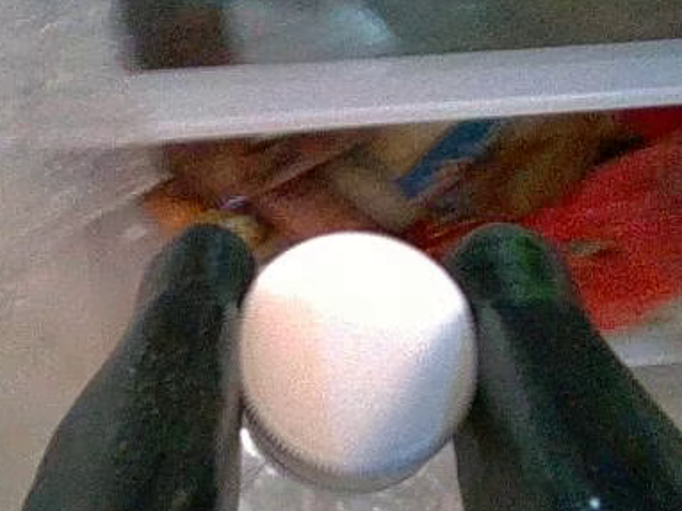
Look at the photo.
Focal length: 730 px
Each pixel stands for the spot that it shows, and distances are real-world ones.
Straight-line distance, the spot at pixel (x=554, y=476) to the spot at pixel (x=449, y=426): 1.8 cm.
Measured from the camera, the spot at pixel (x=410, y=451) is 7.9 cm away.
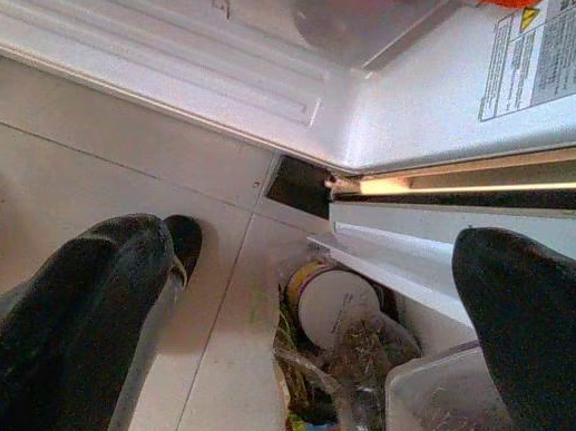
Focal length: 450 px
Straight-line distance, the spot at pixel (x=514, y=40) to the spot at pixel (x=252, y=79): 32.7 cm.
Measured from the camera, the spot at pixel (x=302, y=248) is 68.7 cm away.
